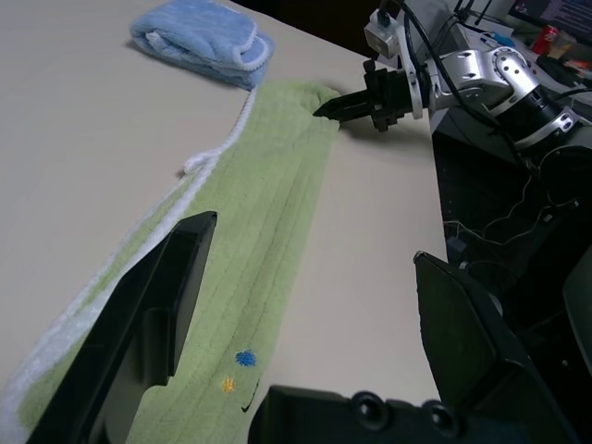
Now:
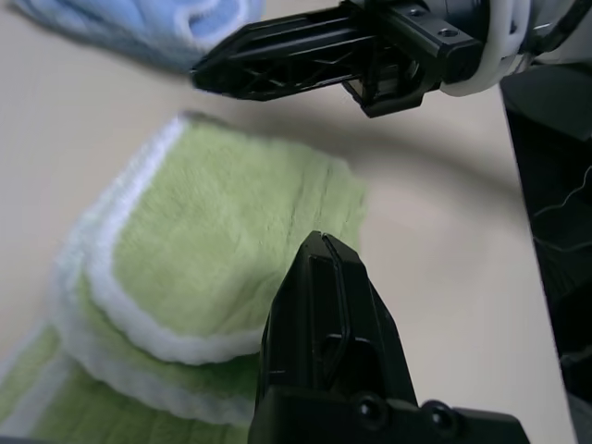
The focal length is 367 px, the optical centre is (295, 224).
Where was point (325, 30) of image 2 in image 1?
moved
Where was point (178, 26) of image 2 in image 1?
[236, 56]
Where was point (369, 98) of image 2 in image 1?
moved
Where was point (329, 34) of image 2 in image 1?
moved
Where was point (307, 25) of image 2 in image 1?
moved
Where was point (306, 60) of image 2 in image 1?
moved
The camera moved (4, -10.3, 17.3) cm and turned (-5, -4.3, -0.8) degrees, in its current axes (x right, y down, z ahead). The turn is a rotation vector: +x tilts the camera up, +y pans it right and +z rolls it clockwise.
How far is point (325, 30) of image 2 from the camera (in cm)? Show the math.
Match in image 1: it moved, so can't triangulate
Depth ≈ 17.0 cm
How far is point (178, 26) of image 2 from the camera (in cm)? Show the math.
Match in image 1: (236, 56)
Lens distortion: small
Without the rotation = (236, 56) rotated by (5, 4.3, 0.8) degrees = (265, 17)
Shift in x = 265 − 178 = 87 px
Pixels from centre = 265 − 295 = -30 px
Depth = (focal length × move right − pixels from centre × move ahead) ÷ shift = (367 × 4 − (-30) × 17.3) ÷ 87 = (1468 − (-519)) ÷ 87 = 1987 ÷ 87 = 22.8 cm
